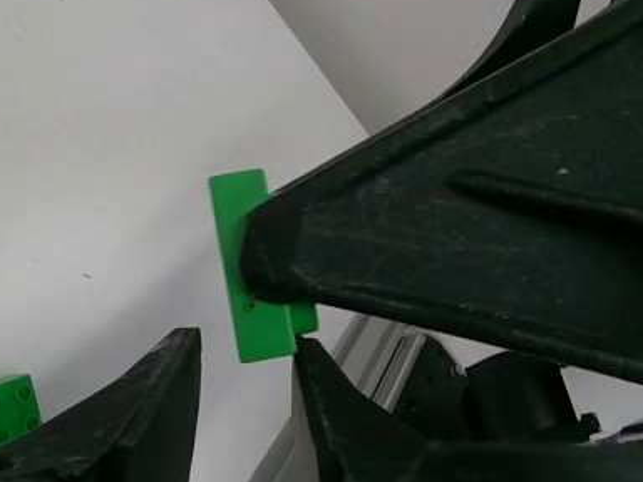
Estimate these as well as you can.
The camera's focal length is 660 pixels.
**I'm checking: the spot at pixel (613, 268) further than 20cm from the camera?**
no

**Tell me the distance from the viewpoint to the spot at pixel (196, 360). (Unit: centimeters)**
14.8

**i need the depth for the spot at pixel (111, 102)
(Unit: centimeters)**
47.8

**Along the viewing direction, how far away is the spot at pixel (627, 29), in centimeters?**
10.3

